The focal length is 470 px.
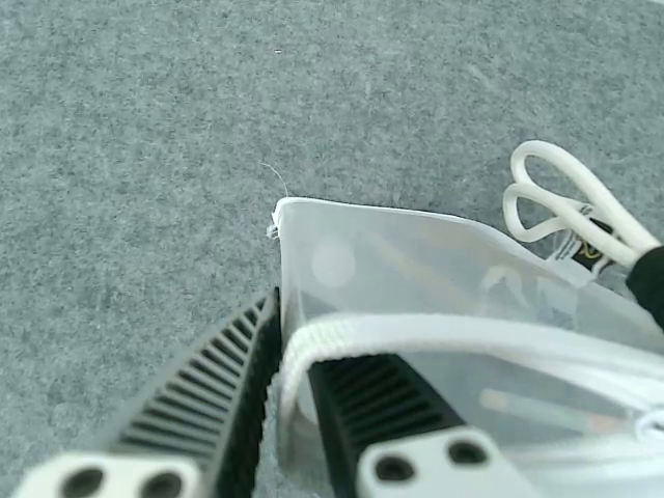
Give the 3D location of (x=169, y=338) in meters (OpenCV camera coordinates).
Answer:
(-0.105, 0.056, 0.304)

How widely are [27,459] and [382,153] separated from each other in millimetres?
309

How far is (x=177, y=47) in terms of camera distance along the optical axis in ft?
1.241

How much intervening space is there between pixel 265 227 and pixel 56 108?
183mm

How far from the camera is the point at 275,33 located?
1.286 ft

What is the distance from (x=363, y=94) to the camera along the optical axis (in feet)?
1.246

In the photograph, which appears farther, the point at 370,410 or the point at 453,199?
the point at 453,199

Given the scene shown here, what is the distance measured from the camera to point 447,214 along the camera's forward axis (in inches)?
13.61

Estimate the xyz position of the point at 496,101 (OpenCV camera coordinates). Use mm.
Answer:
(136, -126, 391)

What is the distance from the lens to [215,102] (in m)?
0.364

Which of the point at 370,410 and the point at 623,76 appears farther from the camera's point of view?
the point at 623,76

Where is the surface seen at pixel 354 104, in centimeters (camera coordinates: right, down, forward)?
(1.7, -11.8, 37.6)

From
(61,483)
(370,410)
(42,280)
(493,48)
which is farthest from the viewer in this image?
(493,48)

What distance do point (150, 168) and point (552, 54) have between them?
0.349 m

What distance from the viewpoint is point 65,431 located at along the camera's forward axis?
28.3 cm

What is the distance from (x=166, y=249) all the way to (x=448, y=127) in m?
0.236

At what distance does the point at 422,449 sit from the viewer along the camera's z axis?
7.6 cm

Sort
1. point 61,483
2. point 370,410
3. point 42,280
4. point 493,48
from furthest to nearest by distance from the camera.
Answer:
point 493,48 → point 42,280 → point 370,410 → point 61,483

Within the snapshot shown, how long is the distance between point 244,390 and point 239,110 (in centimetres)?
30.4

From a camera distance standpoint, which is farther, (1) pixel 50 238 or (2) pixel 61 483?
(1) pixel 50 238

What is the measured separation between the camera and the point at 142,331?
0.995 feet

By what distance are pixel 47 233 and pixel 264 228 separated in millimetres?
145

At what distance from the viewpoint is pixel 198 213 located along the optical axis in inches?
13.06
